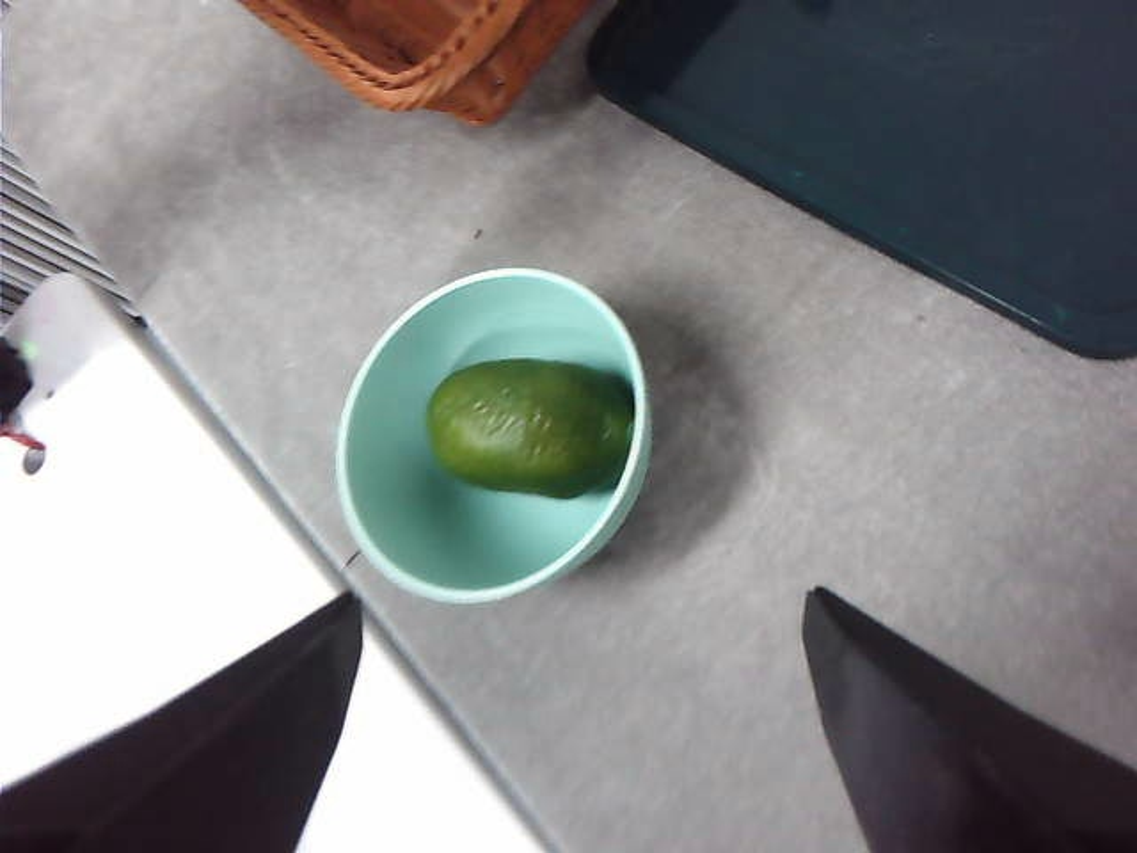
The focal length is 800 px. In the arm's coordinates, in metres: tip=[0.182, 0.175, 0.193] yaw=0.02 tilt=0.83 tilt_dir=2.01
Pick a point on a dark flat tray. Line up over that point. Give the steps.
Dark flat tray: pixel (924, 144)
Where the gripper would land: (790, 683)
Error right in the image ≈ 0.068 m
Error up in the image ≈ 0.194 m
Image right, in the arm's axes = (cos(yaw), sin(yaw)) = (cos(0.02), sin(0.02)) = (1.000, 0.020)
Image up, in the arm's axes = (-sin(yaw), cos(yaw)) = (-0.020, 1.000)
Move = error right × image right + error up × image up = 0.068 × (1.000, 0.020) + 0.194 × (-0.020, 1.000) = (0.064, 0.195) m
New position = tip + move = (0.182, 0.175) + (0.064, 0.195) = (0.246, 0.370) m
Distance to move = √(0.064² + 0.195²) = 0.205 m
Lined up to begin with (within 0.02 m)? 0.205 ≥ 0.02, so no
